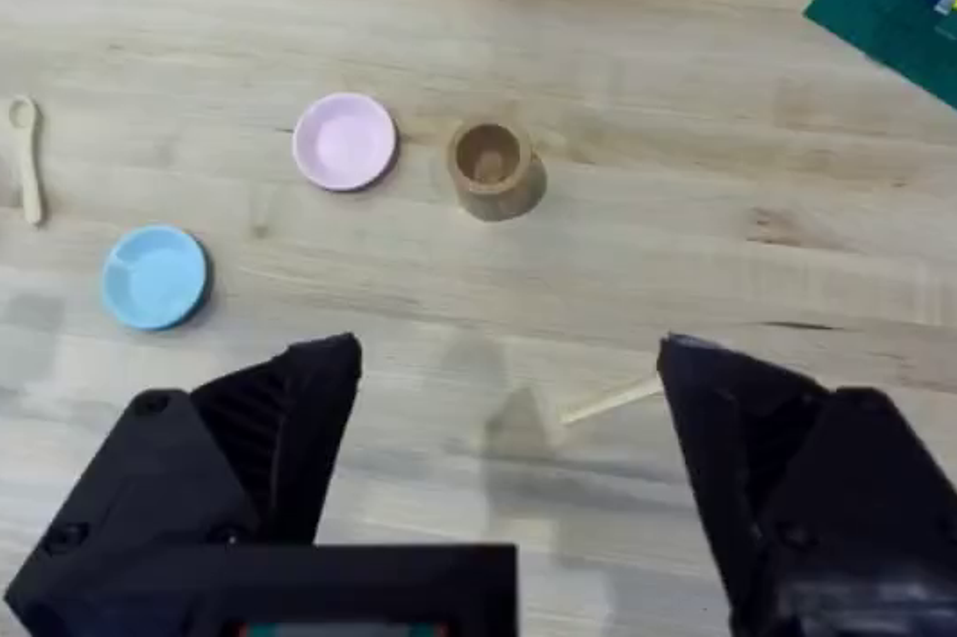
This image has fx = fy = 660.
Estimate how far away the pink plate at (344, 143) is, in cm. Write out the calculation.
Real size: about 7.9 cm
Opposite edges: (294, 142), (396, 142)
Size in the image = 396 - 294 = 102 px
Depth = focal length * real size / size in the image = 660 * 7.9 / 102 = 51.1 cm
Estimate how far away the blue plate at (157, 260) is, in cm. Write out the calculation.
Real size: about 7.9 cm
Opposite edges: (154, 225), (154, 328)
Size in the image = 328 - 225 = 103 px
Depth = focal length * real size / size in the image = 660 * 7.9 / 103 = 50.6 cm
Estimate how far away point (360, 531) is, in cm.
45.9
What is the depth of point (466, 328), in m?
0.480
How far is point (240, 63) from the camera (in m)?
0.530
